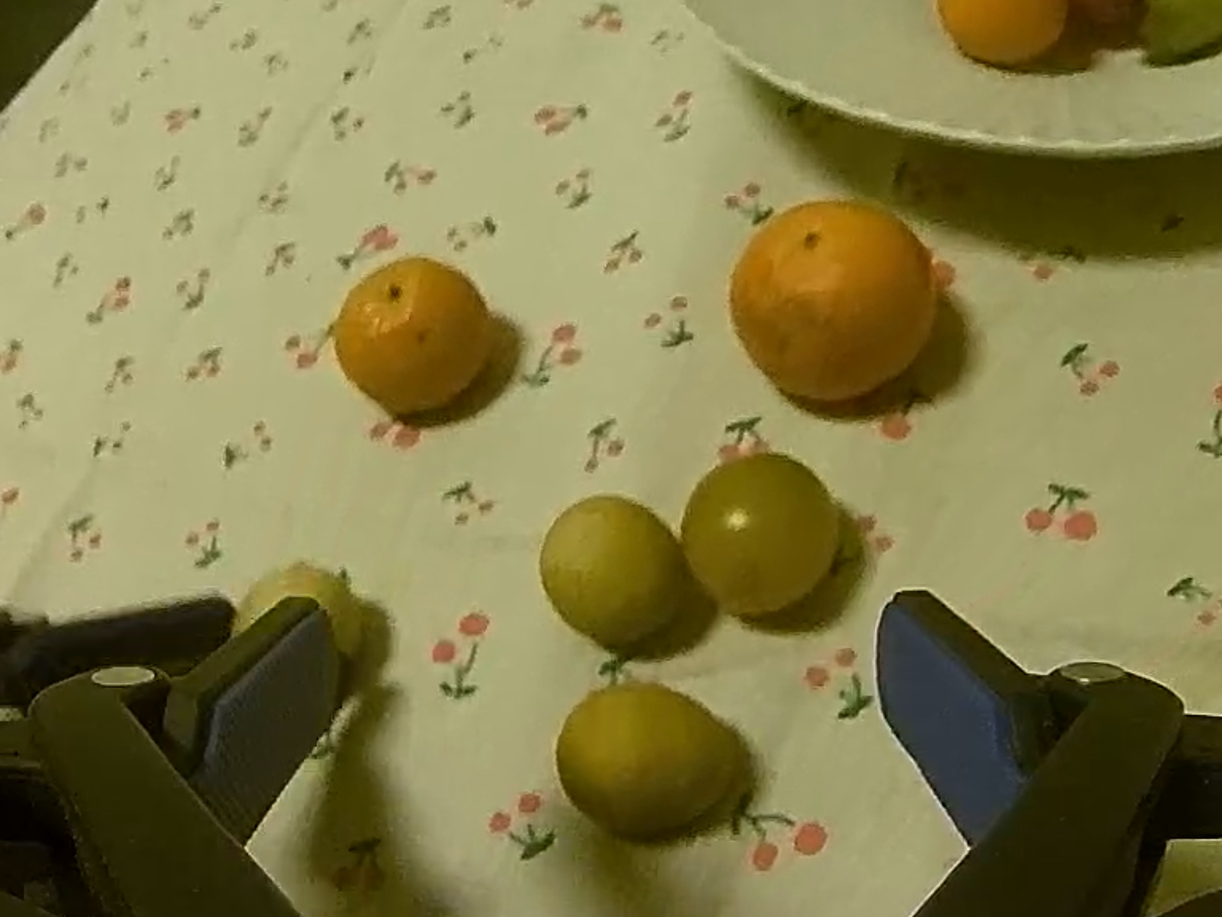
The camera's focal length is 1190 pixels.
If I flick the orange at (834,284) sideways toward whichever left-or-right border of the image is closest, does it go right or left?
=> right
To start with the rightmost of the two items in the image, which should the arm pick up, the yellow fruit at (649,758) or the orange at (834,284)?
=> the orange
